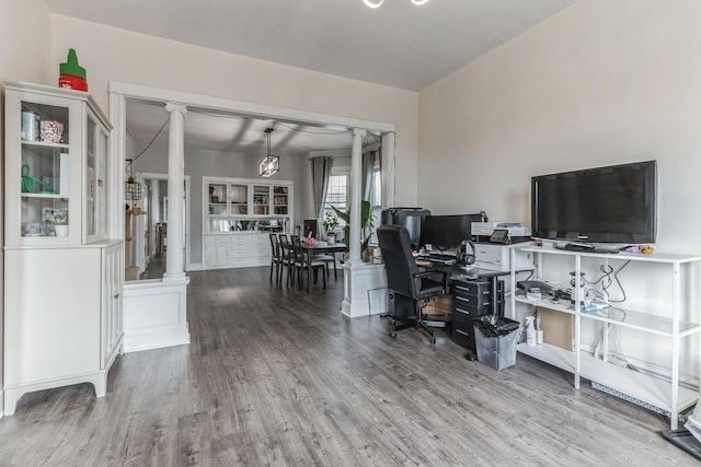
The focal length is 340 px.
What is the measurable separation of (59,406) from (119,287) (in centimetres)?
100

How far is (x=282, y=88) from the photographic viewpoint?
3.95 metres

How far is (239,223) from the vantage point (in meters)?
8.55

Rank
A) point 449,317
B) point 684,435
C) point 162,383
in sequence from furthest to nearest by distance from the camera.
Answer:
1. point 449,317
2. point 162,383
3. point 684,435

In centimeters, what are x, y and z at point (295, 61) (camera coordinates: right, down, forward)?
(-62, -194, 388)

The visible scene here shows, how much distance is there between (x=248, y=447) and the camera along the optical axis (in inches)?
71.8

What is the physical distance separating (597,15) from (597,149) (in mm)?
1051

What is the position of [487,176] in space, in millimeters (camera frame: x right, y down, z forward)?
(1512, -627, 3791)

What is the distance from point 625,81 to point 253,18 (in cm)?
306

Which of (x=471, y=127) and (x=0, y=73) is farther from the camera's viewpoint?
(x=471, y=127)

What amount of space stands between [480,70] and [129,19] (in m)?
3.50

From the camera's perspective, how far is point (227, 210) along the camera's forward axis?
8.38 meters

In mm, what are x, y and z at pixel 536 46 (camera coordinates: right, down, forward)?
(1738, -1754, 3227)

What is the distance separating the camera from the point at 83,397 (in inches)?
92.1

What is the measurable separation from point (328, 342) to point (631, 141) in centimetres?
302

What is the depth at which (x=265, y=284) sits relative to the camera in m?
6.32

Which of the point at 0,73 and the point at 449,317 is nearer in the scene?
the point at 0,73

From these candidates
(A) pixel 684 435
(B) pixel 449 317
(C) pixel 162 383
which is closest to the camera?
(A) pixel 684 435

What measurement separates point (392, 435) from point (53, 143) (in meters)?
2.77

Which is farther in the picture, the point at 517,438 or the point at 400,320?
the point at 400,320

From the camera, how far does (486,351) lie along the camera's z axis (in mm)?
2828

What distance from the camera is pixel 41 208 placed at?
2244mm

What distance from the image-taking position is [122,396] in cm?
235
